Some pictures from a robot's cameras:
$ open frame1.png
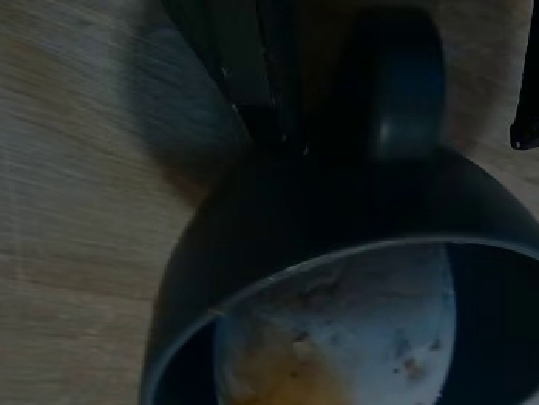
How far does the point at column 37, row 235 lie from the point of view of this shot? 16.4 cm
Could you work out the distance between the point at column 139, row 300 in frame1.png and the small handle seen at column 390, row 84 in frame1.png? 12.2 cm
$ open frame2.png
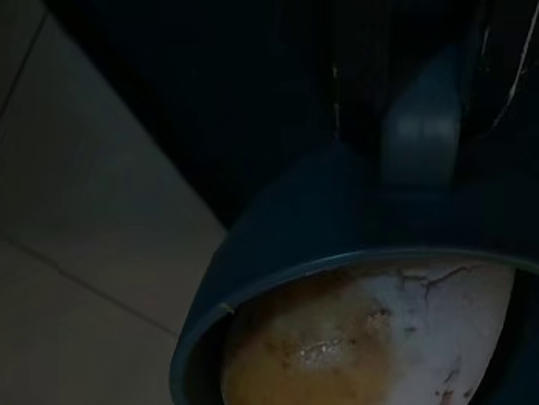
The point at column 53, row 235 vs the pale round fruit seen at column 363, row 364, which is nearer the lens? The pale round fruit seen at column 363, row 364
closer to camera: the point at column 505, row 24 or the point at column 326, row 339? The point at column 505, row 24
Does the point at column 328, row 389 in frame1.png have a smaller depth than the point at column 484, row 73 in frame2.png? No
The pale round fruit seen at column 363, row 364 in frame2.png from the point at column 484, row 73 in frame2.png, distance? 5.5 cm
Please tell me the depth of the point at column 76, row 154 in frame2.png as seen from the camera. 90.1 cm
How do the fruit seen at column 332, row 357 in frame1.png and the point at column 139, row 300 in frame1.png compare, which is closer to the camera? The fruit seen at column 332, row 357 in frame1.png
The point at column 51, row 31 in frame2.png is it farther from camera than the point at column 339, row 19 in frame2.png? Yes
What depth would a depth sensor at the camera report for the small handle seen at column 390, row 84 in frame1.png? 9.3 cm
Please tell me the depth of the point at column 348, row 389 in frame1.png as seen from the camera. 11.5 cm
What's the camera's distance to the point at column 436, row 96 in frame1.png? 9.6 cm
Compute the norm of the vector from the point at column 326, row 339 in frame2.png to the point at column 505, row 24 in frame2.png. 5.9 cm
